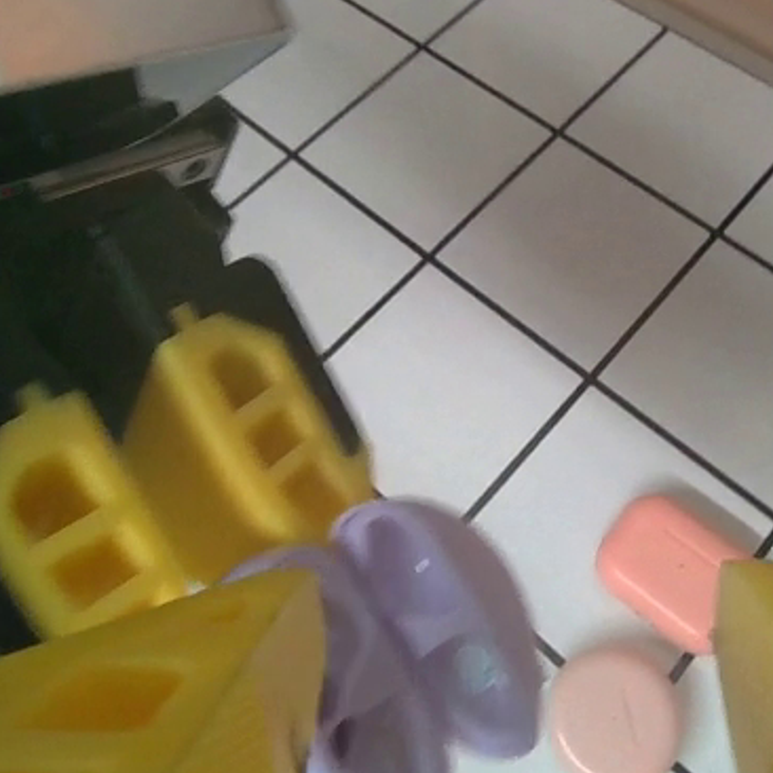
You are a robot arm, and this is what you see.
Query: If the photo were flipped horizontally, which side would the round pink case at 611,712 be on, left or right?
[a] left
[b] right
Result: a
Query: Would the round pink case at 611,712 be on the left or right hand side of a person facing the camera head-on?
[a] right
[b] left
Result: b
